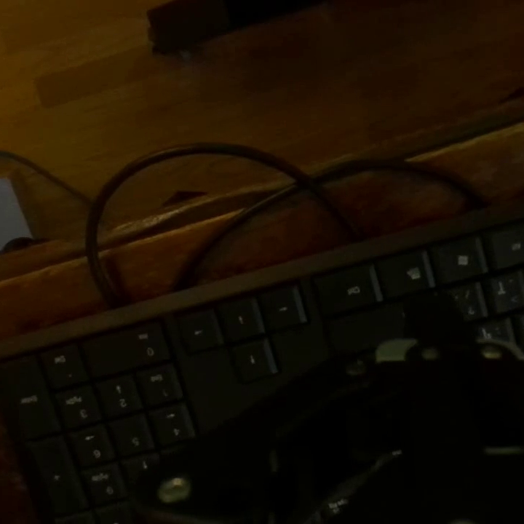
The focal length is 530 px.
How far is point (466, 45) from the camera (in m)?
1.130
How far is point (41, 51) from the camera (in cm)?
110.9
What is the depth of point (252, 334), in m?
0.238
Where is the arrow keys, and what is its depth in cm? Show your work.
Location: (241, 321)
Endpoints: (236, 301), (246, 337)
Size in the image = sqrt((246 - 236)^2 + (337 - 301)^2) = 37 px
True size: about 1.7 cm
Depth = focal length * true size / size in the image = 530 * 1.7 / 37 = 24.4 cm
